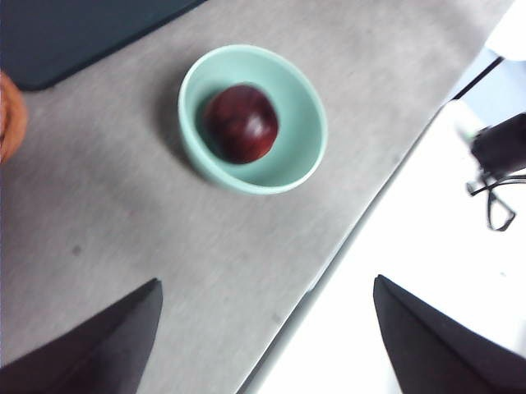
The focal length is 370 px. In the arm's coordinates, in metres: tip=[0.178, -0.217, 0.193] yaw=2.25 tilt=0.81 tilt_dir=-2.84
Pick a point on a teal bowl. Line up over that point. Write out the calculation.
Teal bowl: pixel (294, 156)
Where the gripper would land: (185, 320)
Error right in the picture ≈ 0.078 m
Error up in the picture ≈ 0.135 m
Picture right, in the arm's axes = (cos(yaw), sin(yaw)) = (cos(2.25), sin(2.25)) = (-0.628, 0.778)
Picture up, in the arm's axes = (-sin(yaw), cos(yaw)) = (-0.778, -0.628)
Move = error right · picture right + error up · picture up = 0.078 · (-0.628, 0.778) + 0.135 · (-0.778, -0.628) = (-0.154, -0.024) m
New position = tip + move = (0.178, -0.217) + (-0.154, -0.024) = (0.024, -0.241) m
Length of the move = √((-0.154)² + (-0.024)²) = 0.156 m
Lined up already (within 0.02 m)? 0.156 ≥ 0.02, so no
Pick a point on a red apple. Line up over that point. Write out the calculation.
Red apple: pixel (240, 115)
Where the gripper would land: (185, 320)
Error right in the picture ≈ 0.018 m
Error up in the picture ≈ 0.142 m
Picture right, in the arm's axes = (cos(yaw), sin(yaw)) = (cos(2.25), sin(2.25)) = (-0.628, 0.778)
Picture up, in the arm's axes = (-sin(yaw), cos(yaw)) = (-0.778, -0.628)
Move = error right · picture right + error up · picture up = 0.018 · (-0.628, 0.778) + 0.142 · (-0.778, -0.628) = (-0.122, -0.075) m
New position = tip + move = (0.178, -0.217) + (-0.122, -0.075) = (0.056, -0.292) m
Length of the move = √((-0.122)² + (-0.075)²) = 0.143 m
Lined up already (within 0.02 m)? 0.143 ≥ 0.02, so no
